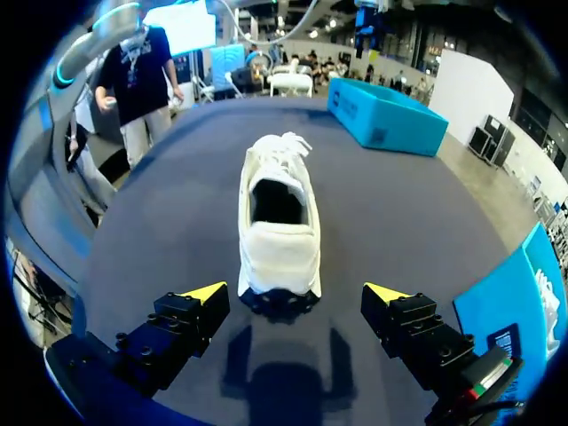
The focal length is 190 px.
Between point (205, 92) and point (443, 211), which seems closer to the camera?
point (443, 211)

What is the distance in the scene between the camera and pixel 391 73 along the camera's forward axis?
4.319m

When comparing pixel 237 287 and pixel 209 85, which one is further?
pixel 209 85

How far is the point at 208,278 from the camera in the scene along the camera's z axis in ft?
0.673

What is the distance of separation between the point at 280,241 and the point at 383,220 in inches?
8.86

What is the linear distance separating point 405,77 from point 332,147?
6980 mm

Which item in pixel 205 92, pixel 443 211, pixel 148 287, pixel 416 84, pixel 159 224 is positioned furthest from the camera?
pixel 416 84

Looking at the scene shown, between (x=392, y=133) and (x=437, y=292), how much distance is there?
0.399 m

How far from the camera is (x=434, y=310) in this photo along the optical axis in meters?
0.062

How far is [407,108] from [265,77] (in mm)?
2822

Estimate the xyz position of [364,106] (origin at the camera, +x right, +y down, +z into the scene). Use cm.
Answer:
(17.4, -28.6, 39.6)

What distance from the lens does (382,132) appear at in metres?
0.412

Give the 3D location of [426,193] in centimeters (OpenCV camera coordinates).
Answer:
(29.3, -5.7, 34.5)

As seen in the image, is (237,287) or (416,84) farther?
(416,84)

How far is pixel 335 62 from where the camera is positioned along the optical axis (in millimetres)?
4437

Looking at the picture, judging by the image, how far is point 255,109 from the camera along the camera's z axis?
0.628 metres

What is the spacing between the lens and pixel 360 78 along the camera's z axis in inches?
189.61

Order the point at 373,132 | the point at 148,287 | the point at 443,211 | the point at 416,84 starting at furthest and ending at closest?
the point at 416,84, the point at 373,132, the point at 443,211, the point at 148,287

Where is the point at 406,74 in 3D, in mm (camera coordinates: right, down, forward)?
(3734, -4883, 4112)

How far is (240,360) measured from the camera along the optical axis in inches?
5.74

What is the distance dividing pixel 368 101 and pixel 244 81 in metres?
2.496

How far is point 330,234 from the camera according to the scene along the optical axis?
26.1 cm

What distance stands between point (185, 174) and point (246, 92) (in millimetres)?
2545
